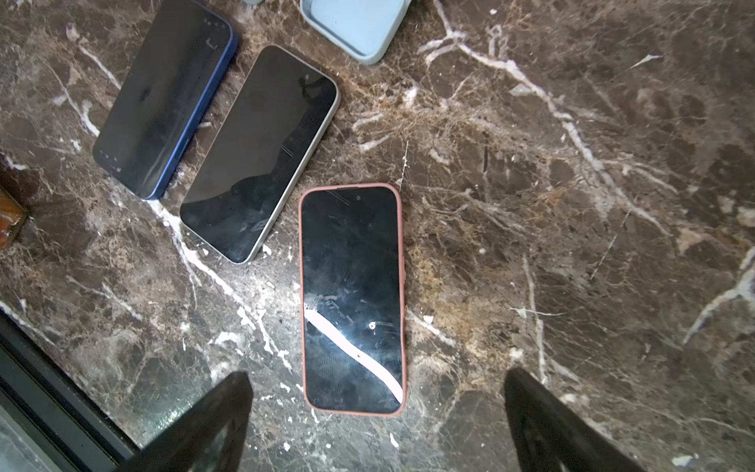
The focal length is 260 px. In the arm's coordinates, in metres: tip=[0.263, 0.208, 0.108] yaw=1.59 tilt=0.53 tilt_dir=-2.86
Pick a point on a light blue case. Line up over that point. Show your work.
Light blue case: at (358, 23)
Spot straight below the gripper: (393, 317)
Offset right in the image ≈ -0.025 m
Offset up in the image ≈ 0.200 m
Image right, in the arm's axes = (cos(yaw), sin(yaw)) = (cos(1.59), sin(1.59)) = (-0.019, 1.000)
Image up, in the arm's axes = (-sin(yaw), cos(yaw)) = (-1.000, -0.019)
Move = offset right · image right + offset up · image up = -0.025 · (-0.019, 1.000) + 0.200 · (-1.000, -0.019) = (-0.200, -0.029) m
Target = tip + move = (0.263, 0.208) + (-0.200, -0.029) = (0.063, 0.179) m
Length of the move = √((-0.200)² + (-0.029)²) = 0.202 m
Lined up before the move (within 0.02 m)? 0.202 ≥ 0.02, so no
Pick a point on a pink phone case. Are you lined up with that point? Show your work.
Pink phone case: at (355, 185)
Spot straight below the gripper: (393, 317)
Offset right in the image ≈ -0.026 m
Offset up in the image ≈ 0.086 m
Image right, in the arm's axes = (cos(yaw), sin(yaw)) = (cos(1.59), sin(1.59)) = (-0.019, 1.000)
Image up, in the arm's axes = (-sin(yaw), cos(yaw)) = (-1.000, -0.019)
Move = offset right · image right + offset up · image up = -0.026 · (-0.019, 1.000) + 0.086 · (-1.000, -0.019) = (-0.086, -0.028) m
Target = tip + move = (0.263, 0.208) + (-0.086, -0.028) = (0.177, 0.180) m
Length of the move = √((-0.086)² + (-0.028)²) = 0.090 m
Lined up (within 0.02 m)? 0.090 ≥ 0.02, so no
